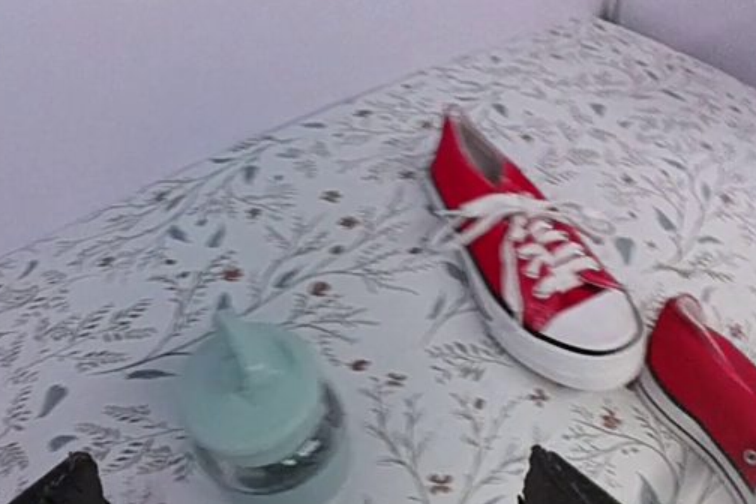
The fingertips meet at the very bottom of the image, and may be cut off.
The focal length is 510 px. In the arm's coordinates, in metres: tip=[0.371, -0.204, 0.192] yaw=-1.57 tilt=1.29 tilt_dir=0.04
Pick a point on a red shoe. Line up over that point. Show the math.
Red shoe: pixel (558, 311)
Spot straight below the gripper: below the picture
Error right in the picture ≈ 0.130 m
Error up in the picture ≈ 0.143 m
Picture right, in the arm's axes = (cos(yaw), sin(yaw)) = (cos(-1.57), sin(-1.57)) = (0.001, -1.000)
Picture up, in the arm's axes = (-sin(yaw), cos(yaw)) = (1.000, 0.001)
Move = error right × picture right + error up × picture up = 0.130 × (0.001, -1.000) + 0.143 × (1.000, 0.001) = (0.143, -0.130) m
New position = tip + move = (0.371, -0.204) + (0.143, -0.130) = (0.514, -0.334) m
Length of the move = √(0.143² + (-0.130)²) = 0.193 m
Lined up before moving (within 0.02 m)? 0.193 ≥ 0.02, so no
